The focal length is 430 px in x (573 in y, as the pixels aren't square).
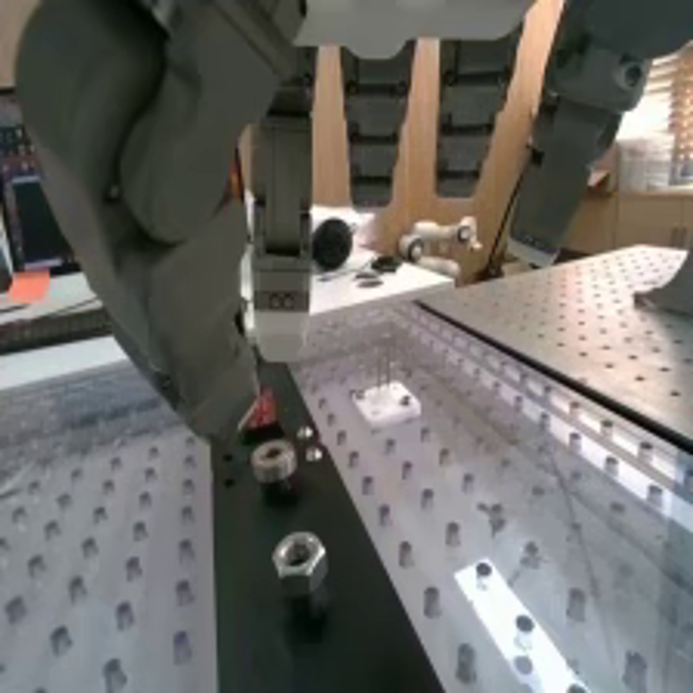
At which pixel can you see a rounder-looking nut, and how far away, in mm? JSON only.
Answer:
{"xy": [276, 462], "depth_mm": 228}

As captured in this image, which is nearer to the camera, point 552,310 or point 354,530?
point 354,530

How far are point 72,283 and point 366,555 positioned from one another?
55.11 inches

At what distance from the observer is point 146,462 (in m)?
0.29

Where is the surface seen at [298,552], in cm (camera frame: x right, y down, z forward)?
(-2.1, 6.2, 16.9)

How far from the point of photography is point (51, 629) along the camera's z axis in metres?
0.18

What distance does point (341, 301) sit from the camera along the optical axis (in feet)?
2.76

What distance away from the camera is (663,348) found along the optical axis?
34.3 cm

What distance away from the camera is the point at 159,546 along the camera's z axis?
0.708 ft

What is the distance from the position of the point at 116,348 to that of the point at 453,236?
241.2cm

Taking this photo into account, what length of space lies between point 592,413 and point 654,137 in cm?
284.9

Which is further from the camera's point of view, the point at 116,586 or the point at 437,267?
the point at 437,267

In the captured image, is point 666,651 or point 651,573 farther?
point 651,573

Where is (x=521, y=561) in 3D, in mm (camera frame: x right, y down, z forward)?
(73, 70, 181)

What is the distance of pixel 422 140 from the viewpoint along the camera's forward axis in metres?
2.86

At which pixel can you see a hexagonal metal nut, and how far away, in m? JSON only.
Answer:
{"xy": [298, 555], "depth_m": 0.169}

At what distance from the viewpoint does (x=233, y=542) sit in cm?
19.7

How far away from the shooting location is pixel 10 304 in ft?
4.05

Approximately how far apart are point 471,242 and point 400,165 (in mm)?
614

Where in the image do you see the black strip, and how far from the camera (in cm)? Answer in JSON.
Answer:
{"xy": [258, 620], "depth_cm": 16.1}
